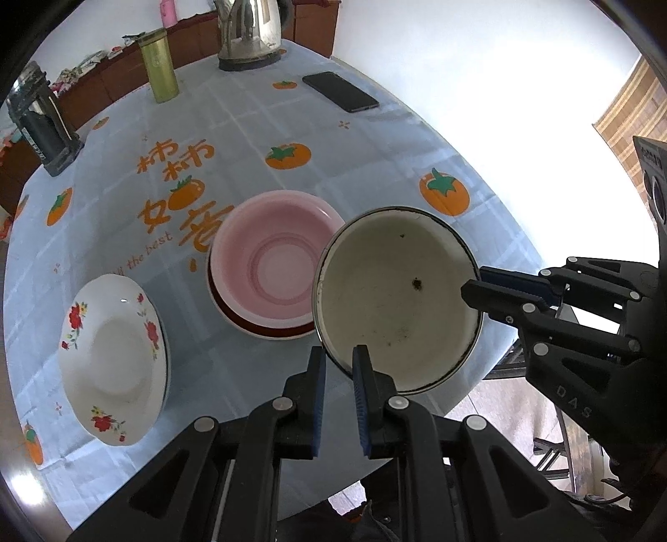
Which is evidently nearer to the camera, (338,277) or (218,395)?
(338,277)

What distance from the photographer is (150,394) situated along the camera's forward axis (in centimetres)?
17.7

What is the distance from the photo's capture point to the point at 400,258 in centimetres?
17.1

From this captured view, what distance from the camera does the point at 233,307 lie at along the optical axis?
18.3 cm

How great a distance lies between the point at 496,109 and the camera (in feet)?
2.547

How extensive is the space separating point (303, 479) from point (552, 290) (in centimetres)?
25.7

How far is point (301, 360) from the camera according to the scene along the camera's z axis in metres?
0.235

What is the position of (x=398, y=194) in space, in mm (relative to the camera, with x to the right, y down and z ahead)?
(81, -121, 313)

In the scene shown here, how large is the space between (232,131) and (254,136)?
0.142 ft

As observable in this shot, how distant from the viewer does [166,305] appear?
0.765ft

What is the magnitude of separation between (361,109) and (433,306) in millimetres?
381

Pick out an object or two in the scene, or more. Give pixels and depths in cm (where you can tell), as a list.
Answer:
- white floral plate (109,358)
- red dish (267,331): 18.3 cm
- cream enamel bowl (396,300): 17.9 cm
- pink bowl (271,262): 24.6 cm
- tablecloth (249,138): 32.0 cm

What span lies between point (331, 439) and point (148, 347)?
7.80 inches

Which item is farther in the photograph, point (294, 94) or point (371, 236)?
point (294, 94)

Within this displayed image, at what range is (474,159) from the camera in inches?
41.61

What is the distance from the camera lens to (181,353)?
22.1cm

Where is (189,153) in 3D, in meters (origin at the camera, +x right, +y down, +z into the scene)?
(-0.221, -0.201, 0.301)

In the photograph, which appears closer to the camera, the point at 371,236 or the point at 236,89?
the point at 371,236
